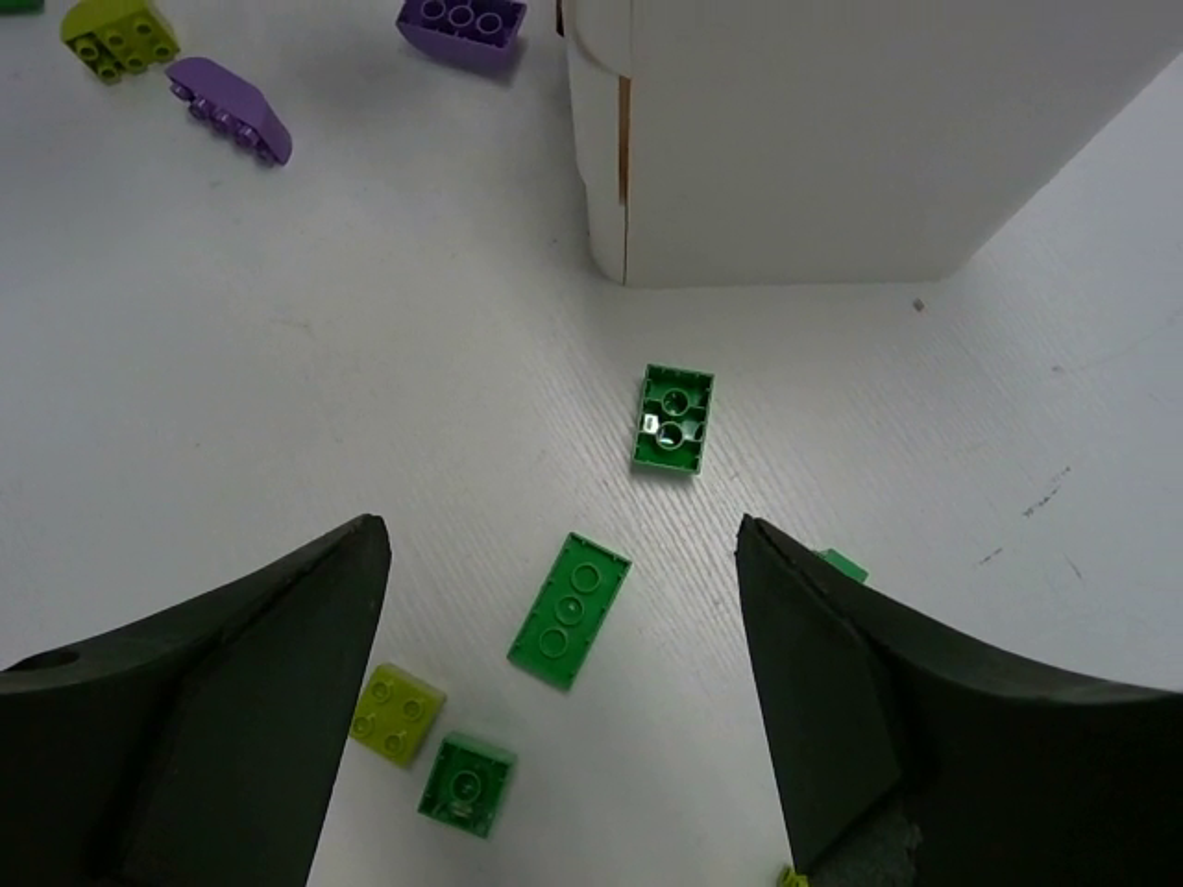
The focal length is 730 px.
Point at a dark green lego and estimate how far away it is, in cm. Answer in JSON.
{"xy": [675, 396], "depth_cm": 33.9}
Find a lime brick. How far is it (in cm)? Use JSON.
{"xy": [396, 712], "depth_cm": 31.2}
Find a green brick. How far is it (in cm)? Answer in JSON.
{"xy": [557, 636], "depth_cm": 33.0}
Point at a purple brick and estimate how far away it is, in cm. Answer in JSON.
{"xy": [219, 97], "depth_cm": 36.5}
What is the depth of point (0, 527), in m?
0.353
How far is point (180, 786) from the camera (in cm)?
7.5
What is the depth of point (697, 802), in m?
0.318
